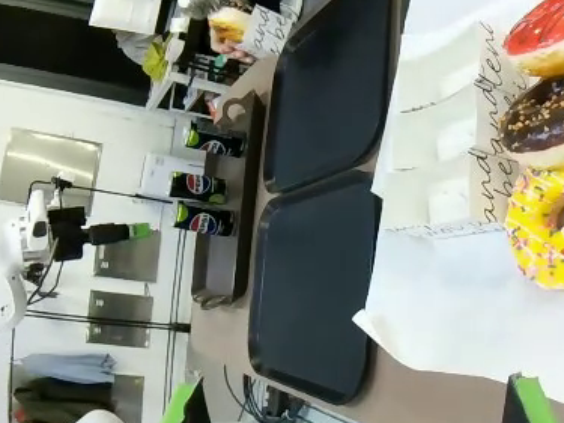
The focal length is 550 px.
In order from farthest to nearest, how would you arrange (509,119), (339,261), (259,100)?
(259,100)
(339,261)
(509,119)

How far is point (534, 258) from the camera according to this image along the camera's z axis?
320 millimetres

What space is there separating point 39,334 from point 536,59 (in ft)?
12.331

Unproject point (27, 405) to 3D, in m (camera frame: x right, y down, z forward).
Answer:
(-1.783, 1.304, 3.362)

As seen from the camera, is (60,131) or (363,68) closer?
(363,68)

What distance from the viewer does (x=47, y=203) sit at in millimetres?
828

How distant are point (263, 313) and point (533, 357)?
0.483m

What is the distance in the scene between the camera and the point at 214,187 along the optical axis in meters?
0.931

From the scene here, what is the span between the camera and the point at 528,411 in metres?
0.106

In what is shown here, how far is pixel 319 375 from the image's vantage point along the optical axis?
0.613 meters

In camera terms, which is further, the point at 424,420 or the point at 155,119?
the point at 155,119

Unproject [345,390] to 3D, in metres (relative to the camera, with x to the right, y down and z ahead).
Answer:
(0.066, 0.191, 0.561)

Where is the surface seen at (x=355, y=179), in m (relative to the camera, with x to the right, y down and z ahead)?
(0.080, -0.035, 0.594)

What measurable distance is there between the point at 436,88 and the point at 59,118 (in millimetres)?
3667

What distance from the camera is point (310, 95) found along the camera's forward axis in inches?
28.08

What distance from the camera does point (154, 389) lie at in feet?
12.040

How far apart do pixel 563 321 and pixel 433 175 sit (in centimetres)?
15.5

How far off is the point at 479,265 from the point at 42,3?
4112 mm

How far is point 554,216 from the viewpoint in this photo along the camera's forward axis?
31.8 centimetres

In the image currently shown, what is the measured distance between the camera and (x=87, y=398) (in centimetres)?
351.1

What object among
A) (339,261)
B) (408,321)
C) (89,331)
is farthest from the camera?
(89,331)

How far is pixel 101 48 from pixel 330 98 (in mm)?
3591

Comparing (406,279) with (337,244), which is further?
(337,244)
